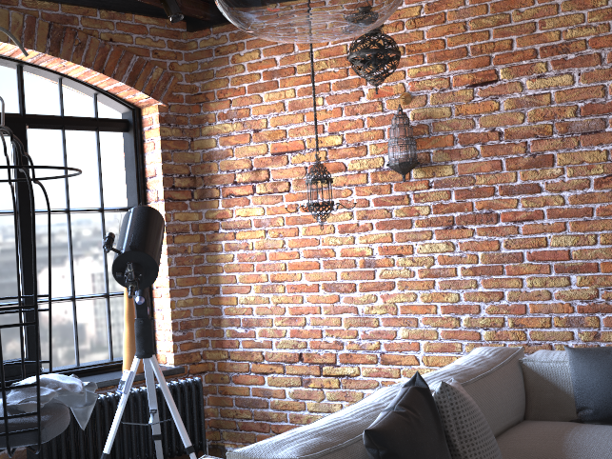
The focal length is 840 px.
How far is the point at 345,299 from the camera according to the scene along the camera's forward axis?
15.6 ft

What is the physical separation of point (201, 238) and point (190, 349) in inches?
27.0

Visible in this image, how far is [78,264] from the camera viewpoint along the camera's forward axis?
41.4 m

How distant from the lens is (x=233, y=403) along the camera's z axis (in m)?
5.20

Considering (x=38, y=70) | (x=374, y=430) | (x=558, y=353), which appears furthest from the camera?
(x=38, y=70)

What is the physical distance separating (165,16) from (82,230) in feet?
124

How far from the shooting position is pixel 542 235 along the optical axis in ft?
13.6

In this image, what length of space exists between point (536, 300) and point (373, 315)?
3.03ft

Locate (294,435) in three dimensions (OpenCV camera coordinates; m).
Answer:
(-0.03, 0.62, 2.55)

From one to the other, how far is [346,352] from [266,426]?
74 cm

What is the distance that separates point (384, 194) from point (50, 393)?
219 cm

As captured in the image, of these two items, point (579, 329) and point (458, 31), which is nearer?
point (579, 329)

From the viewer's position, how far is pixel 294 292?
4939 millimetres

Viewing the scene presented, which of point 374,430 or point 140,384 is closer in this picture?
point 374,430

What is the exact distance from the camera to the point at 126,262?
3.97m

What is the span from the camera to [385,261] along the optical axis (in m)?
4.61

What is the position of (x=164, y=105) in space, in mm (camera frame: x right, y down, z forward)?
(-855, -750, 5142)

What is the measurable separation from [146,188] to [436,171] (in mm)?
1896

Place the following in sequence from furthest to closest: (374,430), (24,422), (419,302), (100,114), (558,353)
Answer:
1. (100,114)
2. (419,302)
3. (558,353)
4. (24,422)
5. (374,430)

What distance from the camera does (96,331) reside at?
4156 centimetres

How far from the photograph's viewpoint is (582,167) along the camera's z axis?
4036 millimetres

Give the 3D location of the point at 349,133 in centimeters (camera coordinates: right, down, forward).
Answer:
(24, -53, 471)

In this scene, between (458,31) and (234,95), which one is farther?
(234,95)
